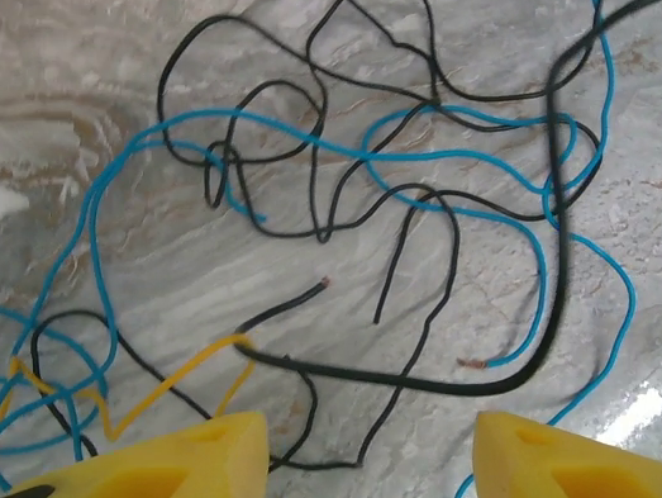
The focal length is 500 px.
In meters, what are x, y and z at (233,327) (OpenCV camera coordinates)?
(-0.032, 0.026, 0.166)

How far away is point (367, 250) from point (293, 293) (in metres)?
0.03

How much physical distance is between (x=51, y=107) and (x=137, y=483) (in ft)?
0.53

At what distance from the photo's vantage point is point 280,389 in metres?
0.16

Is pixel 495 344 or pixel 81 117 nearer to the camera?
pixel 495 344

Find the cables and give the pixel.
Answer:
(460, 155)

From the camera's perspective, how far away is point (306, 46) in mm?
186

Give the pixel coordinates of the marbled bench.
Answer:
(79, 50)

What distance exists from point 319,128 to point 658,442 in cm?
15.4

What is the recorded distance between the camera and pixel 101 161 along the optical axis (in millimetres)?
181

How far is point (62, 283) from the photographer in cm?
17.3

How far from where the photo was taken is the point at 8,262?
0.17 m

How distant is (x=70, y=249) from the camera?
0.575 ft

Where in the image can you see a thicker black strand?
[395, 379]

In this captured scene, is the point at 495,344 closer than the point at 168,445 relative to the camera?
No

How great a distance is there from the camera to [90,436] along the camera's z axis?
0.530 ft

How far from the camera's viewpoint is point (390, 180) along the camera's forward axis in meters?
0.17

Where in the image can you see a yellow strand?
[181, 371]

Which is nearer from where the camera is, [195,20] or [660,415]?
[660,415]

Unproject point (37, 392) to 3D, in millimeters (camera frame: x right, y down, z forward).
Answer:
(-95, 46, 165)

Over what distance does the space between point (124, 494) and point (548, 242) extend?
146mm
